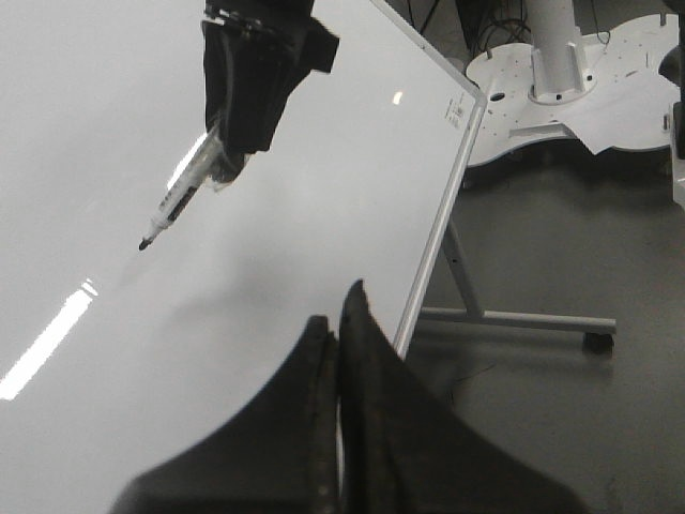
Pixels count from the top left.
I'd like to know which is nearer the camera: pixel (627, 78) or pixel (621, 444).

Pixel (621, 444)

As seen in the photo, which lies farther from the camera: pixel (596, 193) or pixel (560, 395)?

Pixel (596, 193)

Give me the depth of pixel (66, 63).

Approximately 0.450 metres

Is pixel (310, 419) more in the foreground than pixel (552, 468)?

Yes

How long would a straight line from pixel (552, 468) to pixel (310, 419) be?

Approximately 1.205 metres

Please compute the straight-line distance between pixel (621, 444) and pixel (627, 78).

Approximately 1.143 metres

